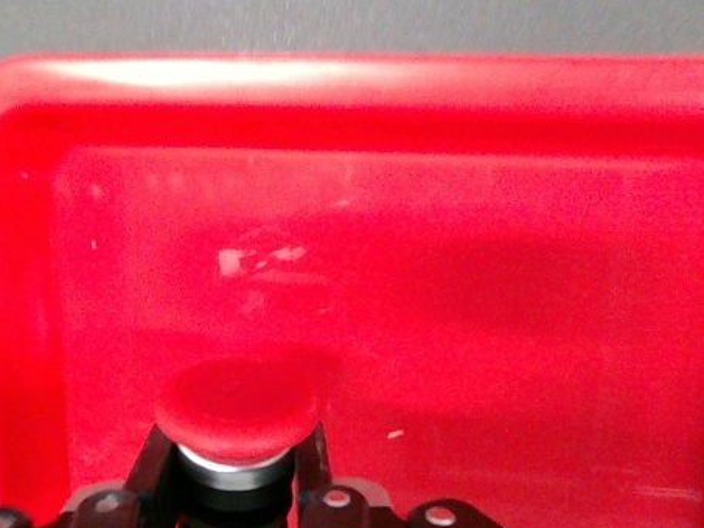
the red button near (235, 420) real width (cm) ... 3.6
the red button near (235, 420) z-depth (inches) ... 5.0
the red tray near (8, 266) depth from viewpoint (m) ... 0.187
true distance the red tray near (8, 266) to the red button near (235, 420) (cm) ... 10.2
